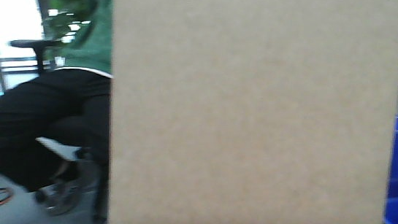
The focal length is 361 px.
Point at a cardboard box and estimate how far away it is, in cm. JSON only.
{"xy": [256, 148], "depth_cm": 7.0}
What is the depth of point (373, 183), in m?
0.07
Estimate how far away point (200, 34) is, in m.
0.07
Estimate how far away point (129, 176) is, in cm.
7.1
